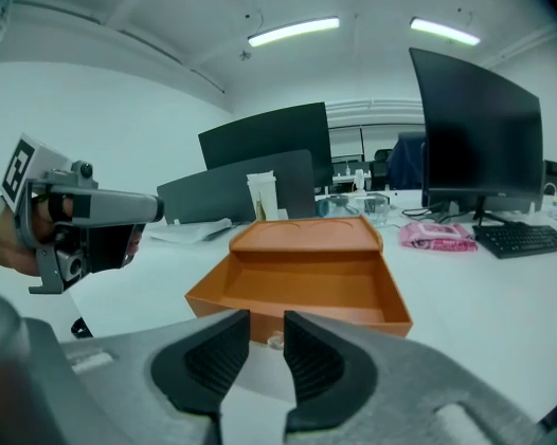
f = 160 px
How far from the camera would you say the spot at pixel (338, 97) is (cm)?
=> About 261.4 centimetres
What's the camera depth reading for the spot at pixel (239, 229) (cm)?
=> About 60.8 centimetres
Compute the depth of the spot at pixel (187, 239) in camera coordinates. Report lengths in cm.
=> About 49.8 centimetres
